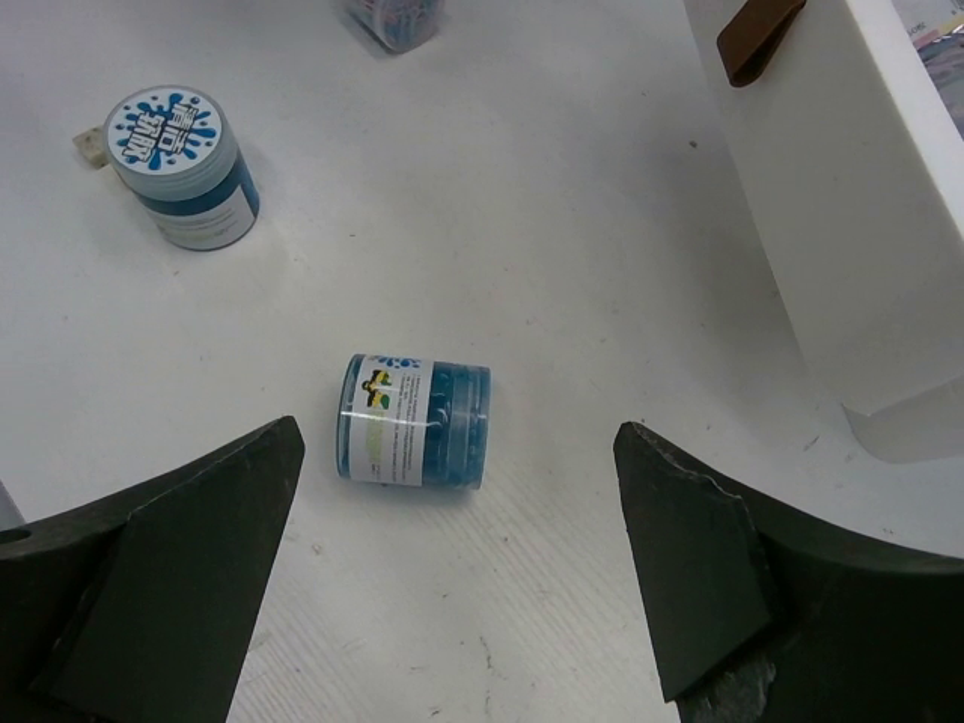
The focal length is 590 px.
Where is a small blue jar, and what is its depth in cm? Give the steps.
Pixel: (413, 414)
Endpoints: (339, 414), (487, 429)
Apparent span = √((487 - 339)² + (429 - 414)²) = 149 px
Actual span ≈ 6.9 cm
Distance from the camera = focal length · actual span / apparent span = 590 · 6.9 / 149 = 27.3 cm
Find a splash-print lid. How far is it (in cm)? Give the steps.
Pixel: (172, 146)
Endpoints: (117, 169), (223, 116)
Apparent span = √((223 - 117)² + (169 - 116)²) = 119 px
Actual span ≈ 6.2 cm
Distance from the camera = focal length · actual span / apparent span = 590 · 6.2 / 119 = 30.7 cm
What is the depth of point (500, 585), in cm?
31.2
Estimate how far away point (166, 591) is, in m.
0.088
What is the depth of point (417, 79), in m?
0.433
